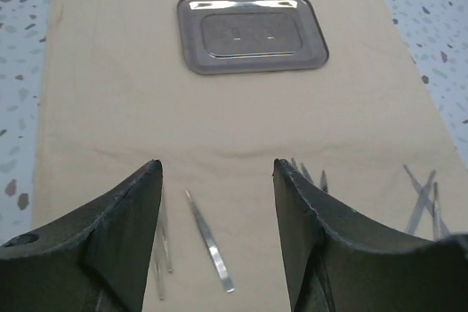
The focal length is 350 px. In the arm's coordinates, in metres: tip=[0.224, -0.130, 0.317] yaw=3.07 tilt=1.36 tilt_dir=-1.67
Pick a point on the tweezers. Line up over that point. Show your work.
Tweezers: pixel (203, 228)
Going straight down, the gripper lands at: (194, 253)
Error right in the picture ≈ 0.010 m
Error up in the picture ≈ 0.030 m
Picture right, in the arm's axes = (cos(yaw), sin(yaw)) = (cos(3.07), sin(3.07)) = (-0.997, 0.072)
Picture up, in the arm's axes = (-sin(yaw), cos(yaw)) = (-0.072, -0.997)
Move = error right * picture right + error up * picture up = 0.010 * (-0.997, 0.072) + 0.030 * (-0.072, -0.997) = (-0.012, -0.029) m
New position = tip + move = (0.224, -0.130) + (-0.012, -0.029) = (0.212, -0.159) m
Distance to move = sqrt((-0.012)^2 + (-0.029)^2) = 0.031 m
Lined up before moving (within 0.02 m)? 0.031 >= 0.02, so no
